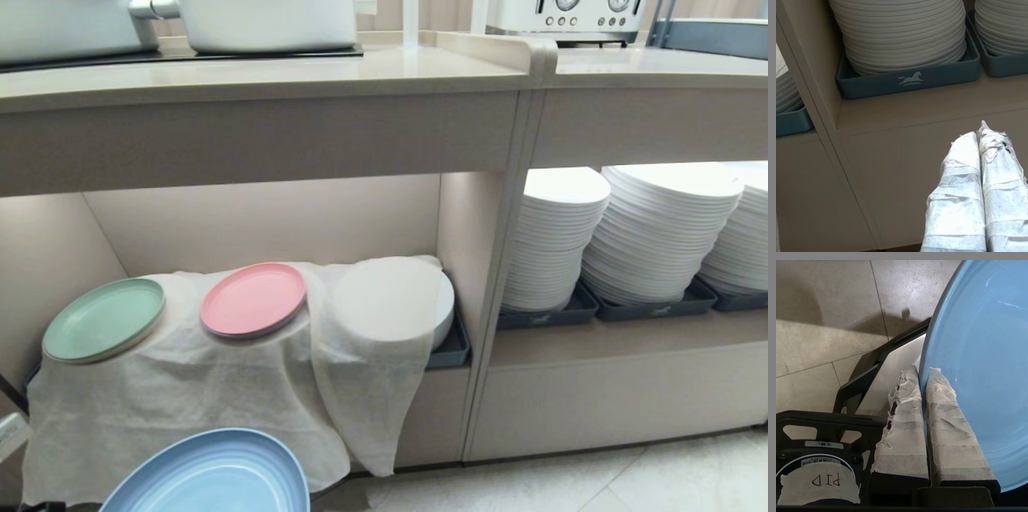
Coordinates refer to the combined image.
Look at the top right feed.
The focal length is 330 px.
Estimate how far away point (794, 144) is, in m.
0.55
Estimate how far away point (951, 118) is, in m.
0.55
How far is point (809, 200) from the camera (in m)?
0.64
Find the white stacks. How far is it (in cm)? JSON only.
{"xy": [898, 19], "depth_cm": 52.7}
